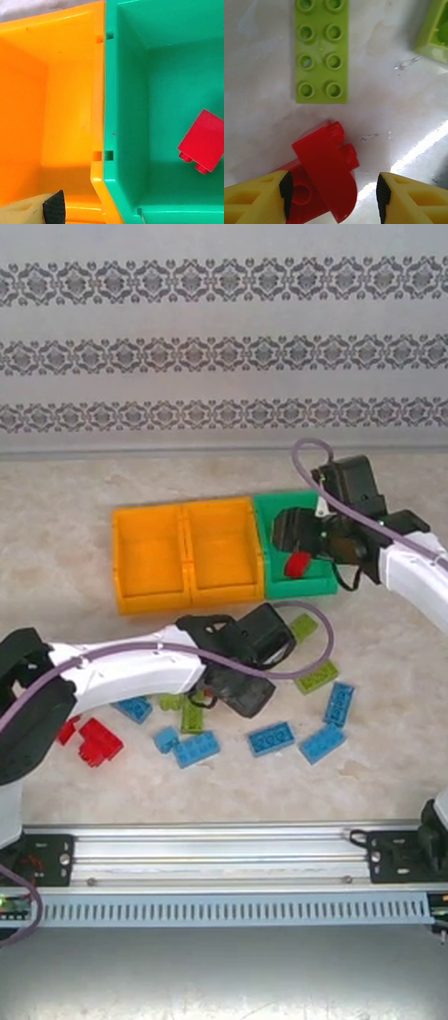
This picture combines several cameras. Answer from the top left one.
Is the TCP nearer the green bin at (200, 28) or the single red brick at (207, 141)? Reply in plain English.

Of the single red brick at (207, 141) and the green bin at (200, 28), the fingertips are closer to the single red brick.

